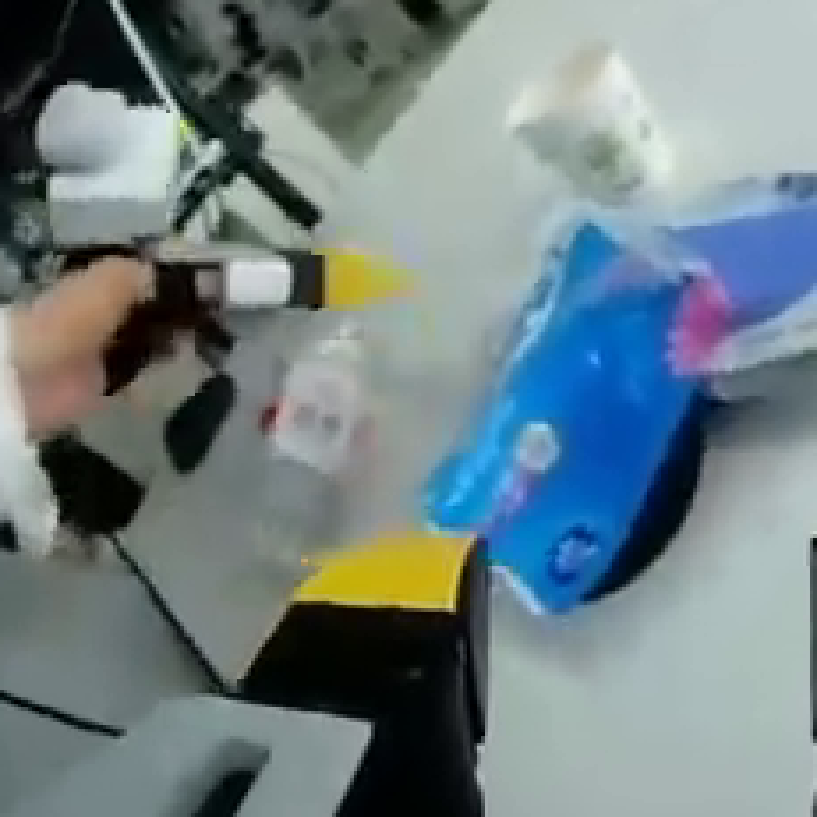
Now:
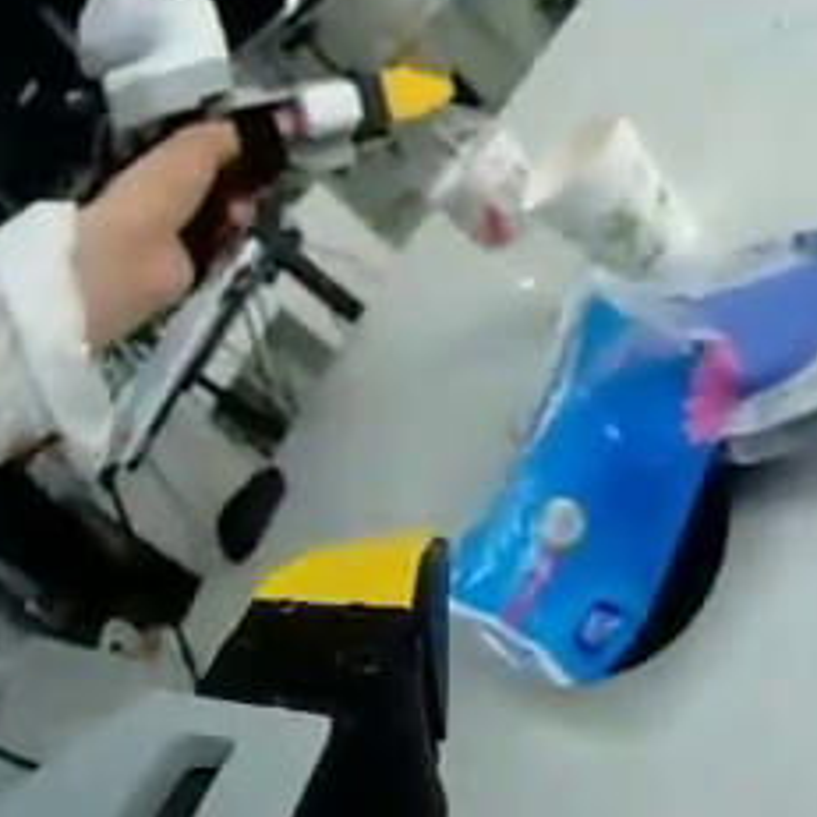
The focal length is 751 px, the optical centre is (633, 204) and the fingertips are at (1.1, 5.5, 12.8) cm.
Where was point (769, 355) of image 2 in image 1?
[755, 293]
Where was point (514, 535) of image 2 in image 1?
[490, 459]
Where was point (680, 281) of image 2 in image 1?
[661, 211]
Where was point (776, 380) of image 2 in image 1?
[762, 318]
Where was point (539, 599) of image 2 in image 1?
[514, 523]
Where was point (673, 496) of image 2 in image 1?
[653, 428]
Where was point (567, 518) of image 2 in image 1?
[543, 442]
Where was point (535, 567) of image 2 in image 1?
[510, 491]
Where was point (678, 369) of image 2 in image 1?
[664, 300]
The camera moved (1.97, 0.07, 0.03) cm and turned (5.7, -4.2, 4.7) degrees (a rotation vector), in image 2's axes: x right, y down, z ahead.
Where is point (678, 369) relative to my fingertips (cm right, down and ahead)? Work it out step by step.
Same point in image 1: (664, 300)
Lens distortion: small
Without the rotation = (664, 300) rotated by (-5.7, 4.2, -4.7) degrees = (732, 373)
Parallax in x = 732 − 678 = 54 px
Pixels from centre = 732 − 633 = 99 px
Depth = (focal length × move right − pixels from centre × move ahead) ÷ parallax = (751 × 1.97 − 99 × 0.03) ÷ 54 = (1479.47 − 2.97) ÷ 54 = 1476.5 ÷ 54 = 27.3 cm
Right of the camera = (x − centre x) × depth ÷ focal length = (678 − 633) × 27.3 ÷ 751 = 1.6 cm
Down from the camera = (y − centre y) × depth ÷ focal length = (369 − 204) × 27.3 ÷ 751 = 6.0 cm
From the fingertips = (right, down, depth) − fingertips = (1.6, 6.0, 27.3) − (1.1, 5.5, 12.8) = (0.5, 0.5, 14.5) cm
Between the fingers? no
